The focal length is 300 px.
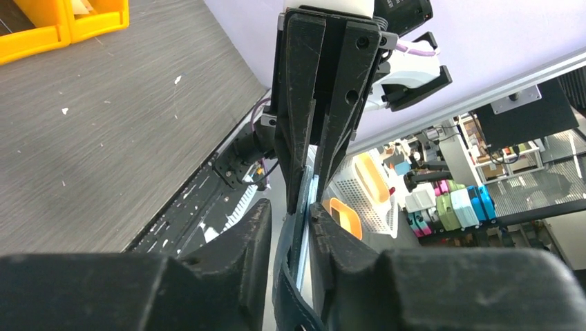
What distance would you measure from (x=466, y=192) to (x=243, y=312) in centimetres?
491.9

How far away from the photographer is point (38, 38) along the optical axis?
0.37 metres

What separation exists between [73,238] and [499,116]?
3.446 feet

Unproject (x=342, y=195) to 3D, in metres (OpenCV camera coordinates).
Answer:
(0.173, 0.098, 1.041)

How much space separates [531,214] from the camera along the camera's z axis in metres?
4.08

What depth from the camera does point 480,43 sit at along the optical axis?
2.281ft

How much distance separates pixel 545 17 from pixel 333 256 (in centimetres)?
85.6

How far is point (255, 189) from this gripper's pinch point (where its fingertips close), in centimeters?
53.9

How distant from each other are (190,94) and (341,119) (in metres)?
0.51

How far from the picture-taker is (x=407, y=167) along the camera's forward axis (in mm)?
1469

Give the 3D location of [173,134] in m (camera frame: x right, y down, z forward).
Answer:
(-0.219, -0.060, 0.548)

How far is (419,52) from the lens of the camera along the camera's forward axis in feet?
1.47

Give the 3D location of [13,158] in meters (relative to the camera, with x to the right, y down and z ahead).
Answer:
(-0.326, -0.011, 0.345)

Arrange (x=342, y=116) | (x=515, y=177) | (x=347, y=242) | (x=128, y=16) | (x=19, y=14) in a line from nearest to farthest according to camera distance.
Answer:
(x=347, y=242) → (x=342, y=116) → (x=19, y=14) → (x=128, y=16) → (x=515, y=177)

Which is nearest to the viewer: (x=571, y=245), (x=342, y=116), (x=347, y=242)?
(x=347, y=242)

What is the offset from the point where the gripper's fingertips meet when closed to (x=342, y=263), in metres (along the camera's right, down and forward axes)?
(0.013, 0.003, -0.084)

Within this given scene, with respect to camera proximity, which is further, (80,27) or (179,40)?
(179,40)

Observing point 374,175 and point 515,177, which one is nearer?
point 374,175

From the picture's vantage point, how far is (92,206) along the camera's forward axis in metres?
0.40

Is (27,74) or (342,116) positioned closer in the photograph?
(342,116)

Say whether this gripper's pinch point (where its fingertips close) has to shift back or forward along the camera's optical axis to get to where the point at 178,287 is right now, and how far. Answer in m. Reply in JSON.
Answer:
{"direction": "back", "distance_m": 0.108}

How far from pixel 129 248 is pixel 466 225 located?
478.9 cm

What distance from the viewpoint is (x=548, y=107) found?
0.81 meters

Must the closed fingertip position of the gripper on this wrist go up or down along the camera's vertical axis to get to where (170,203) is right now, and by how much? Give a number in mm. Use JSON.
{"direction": "down", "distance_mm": 43}

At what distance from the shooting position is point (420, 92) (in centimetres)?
51.6

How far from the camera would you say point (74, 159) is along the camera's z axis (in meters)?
0.40

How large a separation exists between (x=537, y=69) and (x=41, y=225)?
987 millimetres
